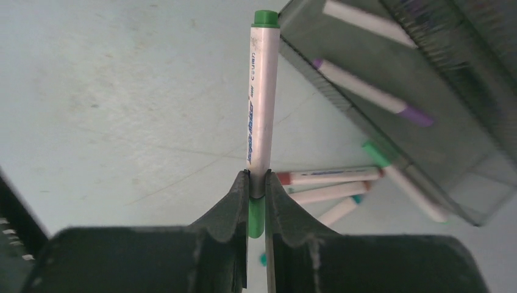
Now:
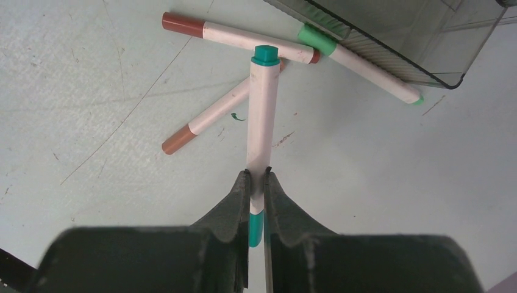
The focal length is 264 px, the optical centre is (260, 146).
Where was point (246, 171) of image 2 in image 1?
on the gripper
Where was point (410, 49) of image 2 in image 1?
[443, 177]
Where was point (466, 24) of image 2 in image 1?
[492, 175]
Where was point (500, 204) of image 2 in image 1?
out of view
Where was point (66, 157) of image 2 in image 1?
[142, 184]
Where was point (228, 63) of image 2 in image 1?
[298, 149]
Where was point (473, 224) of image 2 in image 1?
out of view
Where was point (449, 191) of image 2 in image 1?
out of view
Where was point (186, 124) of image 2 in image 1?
hidden
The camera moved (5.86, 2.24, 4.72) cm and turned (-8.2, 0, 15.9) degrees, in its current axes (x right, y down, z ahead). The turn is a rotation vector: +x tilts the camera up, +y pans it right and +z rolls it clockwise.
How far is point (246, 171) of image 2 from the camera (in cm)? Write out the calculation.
In image 1: it moves with the camera, so can't triangulate
Depth by eye ~ 13.6 cm
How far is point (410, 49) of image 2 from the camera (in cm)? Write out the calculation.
In image 1: (443, 177)
Lens distortion: small
Without the rotation = (443, 177) rotated by (8.2, 0, -15.9) degrees = (441, 88)
Parallax in y = 88 - 49 = 39 px
Pixels from centre = 88 - 146 = -58 px
Depth = (focal length * move down - pixels from centre * move ahead) / parallax = (264 * 2.24 - (-58) * 4.72) / 39 = (591.36 - (-273.76)) / 39 = 865.12 / 39 = 22.2 cm
